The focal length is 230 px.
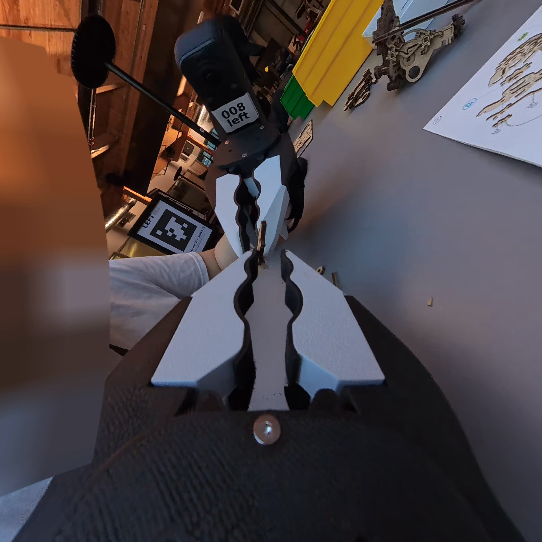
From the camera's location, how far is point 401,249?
6.19 inches

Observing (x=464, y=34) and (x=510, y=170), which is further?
(x=464, y=34)

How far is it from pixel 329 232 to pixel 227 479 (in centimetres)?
23.7

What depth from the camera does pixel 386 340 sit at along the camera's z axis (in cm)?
7.5

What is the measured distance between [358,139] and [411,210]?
18.9 centimetres

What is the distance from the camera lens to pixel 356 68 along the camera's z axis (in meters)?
0.445

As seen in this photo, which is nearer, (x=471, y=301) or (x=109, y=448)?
(x=109, y=448)

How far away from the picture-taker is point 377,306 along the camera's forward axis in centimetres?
15.2

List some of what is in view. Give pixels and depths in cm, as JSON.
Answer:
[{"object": "yellow bin", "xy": [331, 55], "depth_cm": 42.9}, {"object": "part-built wooden model", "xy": [410, 55], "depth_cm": 22.9}, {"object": "grey table", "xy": [410, 234], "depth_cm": 15.6}]

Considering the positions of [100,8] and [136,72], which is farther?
[136,72]

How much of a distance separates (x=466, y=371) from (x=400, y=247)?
86 mm

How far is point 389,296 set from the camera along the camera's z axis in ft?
0.484

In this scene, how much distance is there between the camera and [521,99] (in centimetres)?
12.8

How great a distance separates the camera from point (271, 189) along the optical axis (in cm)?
18.5

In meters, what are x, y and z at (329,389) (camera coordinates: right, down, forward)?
(0.016, 0.032, 0.061)

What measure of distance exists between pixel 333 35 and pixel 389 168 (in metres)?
0.385

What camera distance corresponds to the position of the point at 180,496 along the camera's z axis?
0.135 ft

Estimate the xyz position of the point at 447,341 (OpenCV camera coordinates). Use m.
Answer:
(0.084, 0.034, 0.108)
